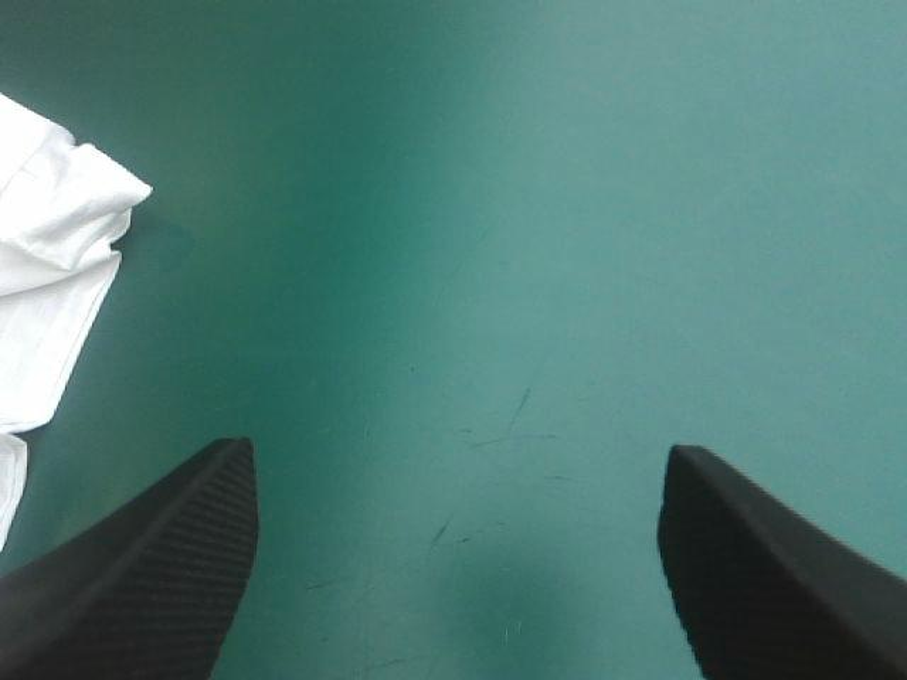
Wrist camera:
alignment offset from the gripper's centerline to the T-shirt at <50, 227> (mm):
left by 229 / down by 26
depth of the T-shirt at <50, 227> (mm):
400
